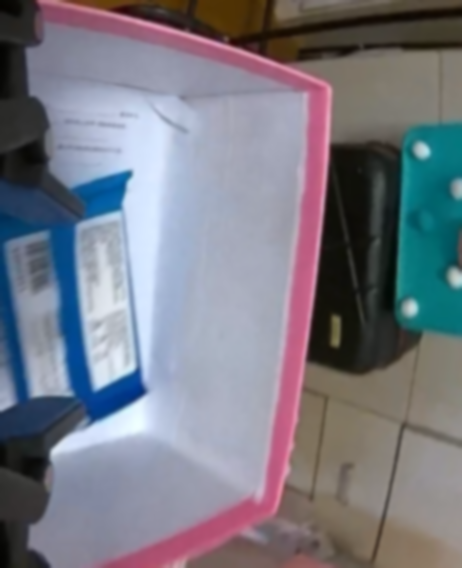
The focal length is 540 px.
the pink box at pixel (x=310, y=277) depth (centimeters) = 23.3
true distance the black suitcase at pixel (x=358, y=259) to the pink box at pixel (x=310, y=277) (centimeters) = 56.1
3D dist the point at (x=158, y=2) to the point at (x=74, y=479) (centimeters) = 103.1
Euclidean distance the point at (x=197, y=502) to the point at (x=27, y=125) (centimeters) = 20.8
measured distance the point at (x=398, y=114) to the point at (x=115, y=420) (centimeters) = 83.6
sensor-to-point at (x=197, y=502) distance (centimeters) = 24.8
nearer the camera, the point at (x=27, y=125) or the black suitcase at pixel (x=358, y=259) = point at (x=27, y=125)
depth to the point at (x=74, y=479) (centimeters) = 25.5
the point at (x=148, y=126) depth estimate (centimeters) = 28.1
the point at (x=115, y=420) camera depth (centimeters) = 30.1
